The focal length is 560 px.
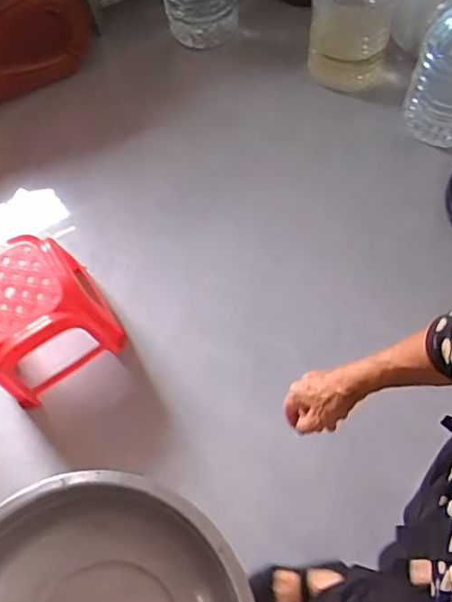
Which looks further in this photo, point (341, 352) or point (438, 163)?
point (438, 163)

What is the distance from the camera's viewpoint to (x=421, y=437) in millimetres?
1283

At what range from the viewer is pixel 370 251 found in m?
1.49

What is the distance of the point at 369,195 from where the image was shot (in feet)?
5.06

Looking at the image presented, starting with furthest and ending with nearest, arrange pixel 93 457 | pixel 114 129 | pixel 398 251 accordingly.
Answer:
pixel 114 129 → pixel 398 251 → pixel 93 457

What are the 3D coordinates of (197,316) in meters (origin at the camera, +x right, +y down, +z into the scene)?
(-0.072, 0.037, 1.426)

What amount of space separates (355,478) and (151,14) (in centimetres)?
143.9

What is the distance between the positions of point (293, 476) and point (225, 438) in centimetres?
17.6

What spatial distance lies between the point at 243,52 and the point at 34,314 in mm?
1067

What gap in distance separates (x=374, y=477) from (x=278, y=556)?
0.887 feet

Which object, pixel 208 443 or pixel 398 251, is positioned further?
pixel 398 251

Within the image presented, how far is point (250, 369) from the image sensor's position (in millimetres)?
1375

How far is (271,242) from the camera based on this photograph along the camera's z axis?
153.2 cm

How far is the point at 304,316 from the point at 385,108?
70.2 centimetres

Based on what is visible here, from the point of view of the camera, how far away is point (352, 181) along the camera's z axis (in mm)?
1559

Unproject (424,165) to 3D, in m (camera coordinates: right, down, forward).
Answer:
(0.558, -0.379, 1.524)

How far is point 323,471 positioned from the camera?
4.320 feet

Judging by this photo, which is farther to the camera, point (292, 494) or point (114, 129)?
point (114, 129)

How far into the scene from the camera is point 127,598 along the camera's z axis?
0.51 m

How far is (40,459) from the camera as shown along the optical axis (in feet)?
4.35

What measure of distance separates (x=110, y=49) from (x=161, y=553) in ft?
5.22

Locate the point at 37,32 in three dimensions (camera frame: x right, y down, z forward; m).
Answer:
(-0.552, -0.782, 1.552)

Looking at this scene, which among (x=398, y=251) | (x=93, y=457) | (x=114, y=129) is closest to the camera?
(x=93, y=457)
